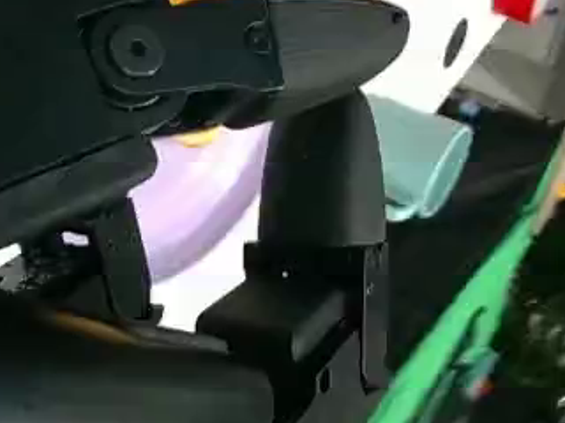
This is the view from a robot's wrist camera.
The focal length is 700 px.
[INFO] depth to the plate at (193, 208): 388 mm.
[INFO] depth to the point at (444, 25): 682 mm.
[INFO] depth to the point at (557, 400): 3909 mm.
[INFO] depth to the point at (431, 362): 1025 mm.
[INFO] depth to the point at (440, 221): 1088 mm.
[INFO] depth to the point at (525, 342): 4164 mm.
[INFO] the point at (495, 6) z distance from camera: 792 mm.
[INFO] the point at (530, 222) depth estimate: 1204 mm.
